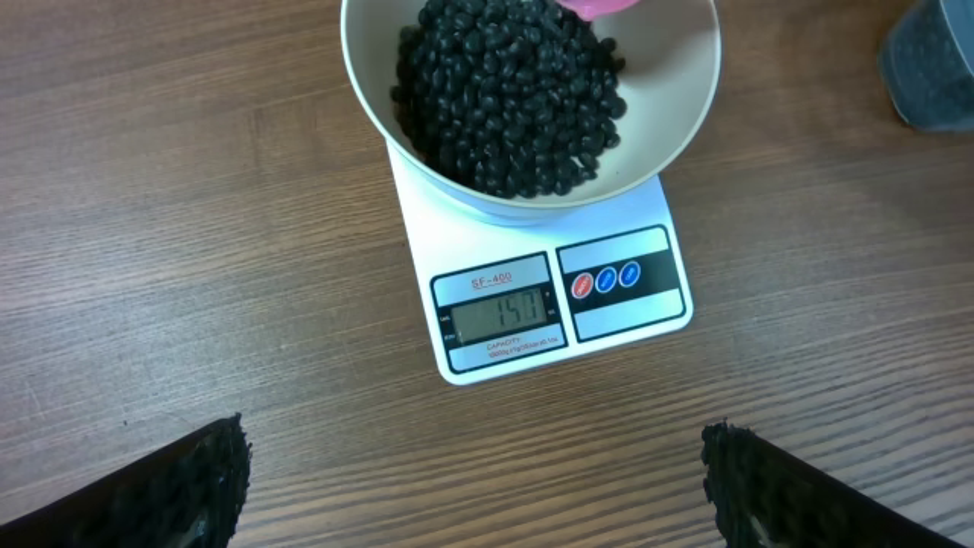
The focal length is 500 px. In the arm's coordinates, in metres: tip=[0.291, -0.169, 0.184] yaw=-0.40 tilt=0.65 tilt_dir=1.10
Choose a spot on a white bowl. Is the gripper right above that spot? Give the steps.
White bowl: pixel (664, 31)
Going straight down, the gripper lands at: (467, 399)
Gap right in the image ≈ 0.095 m
Gap up in the image ≈ 0.188 m
Image right, in the arm's axes = (cos(yaw), sin(yaw)) = (cos(-0.40), sin(-0.40)) = (0.921, -0.389)
Image up, in the arm's axes = (-sin(yaw), cos(yaw)) = (0.389, 0.921)
Move = gap right * image right + gap up * image up = 0.095 * (0.921, -0.389) + 0.188 * (0.389, 0.921) = (0.161, 0.136) m
New position = tip + move = (0.291, -0.169) + (0.161, 0.136) = (0.452, -0.033) m
Distance to move = sqrt(0.161^2 + 0.136^2) = 0.211 m
Lined up (within 0.02 m)? 0.211 >= 0.02, so no
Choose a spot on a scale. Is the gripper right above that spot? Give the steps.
Scale: pixel (556, 289)
Going straight down, the gripper lands at: (467, 399)
Gap right in the image ≈ 0.048 m
Gap up in the image ≈ 0.061 m
Image right, in the arm's axes = (cos(yaw), sin(yaw)) = (cos(-0.40), sin(-0.40)) = (0.921, -0.389)
Image up, in the arm's axes = (-sin(yaw), cos(yaw)) = (0.389, 0.921)
Move = gap right * image right + gap up * image up = 0.048 * (0.921, -0.389) + 0.061 * (0.389, 0.921) = (0.068, 0.038) m
New position = tip + move = (0.291, -0.169) + (0.068, 0.038) = (0.359, -0.131) m
Distance to move = sqrt(0.068^2 + 0.038^2) = 0.078 m
Lined up (within 0.02 m)? 0.078 >= 0.02, so no
